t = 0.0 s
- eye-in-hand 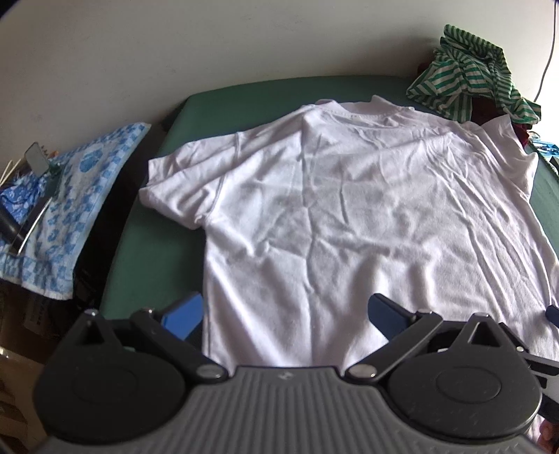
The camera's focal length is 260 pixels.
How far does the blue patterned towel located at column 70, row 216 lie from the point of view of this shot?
0.366 m

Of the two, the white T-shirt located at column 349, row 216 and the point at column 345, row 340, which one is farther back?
The white T-shirt located at column 349, row 216

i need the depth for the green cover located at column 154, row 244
0.289 m

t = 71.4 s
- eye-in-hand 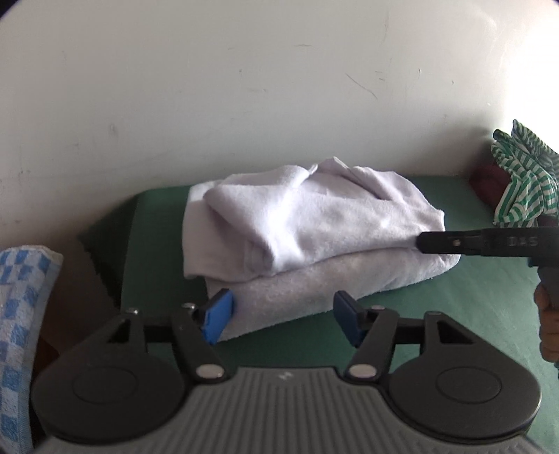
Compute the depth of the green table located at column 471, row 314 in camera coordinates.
0.229 m

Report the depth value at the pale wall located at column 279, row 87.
0.237 m

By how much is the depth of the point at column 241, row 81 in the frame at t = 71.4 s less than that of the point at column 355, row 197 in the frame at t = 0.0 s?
0.075 m

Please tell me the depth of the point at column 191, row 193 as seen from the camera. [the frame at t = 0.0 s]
0.309 m

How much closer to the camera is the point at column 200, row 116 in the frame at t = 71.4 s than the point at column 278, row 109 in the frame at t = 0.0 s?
0.220 m

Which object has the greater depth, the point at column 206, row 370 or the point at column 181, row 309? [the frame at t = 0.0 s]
The point at column 181, row 309

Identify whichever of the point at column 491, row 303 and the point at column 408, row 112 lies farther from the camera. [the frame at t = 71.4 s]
The point at column 408, row 112

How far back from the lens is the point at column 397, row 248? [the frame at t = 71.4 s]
0.223 m

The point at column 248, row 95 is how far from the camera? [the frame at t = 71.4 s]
0.232 m

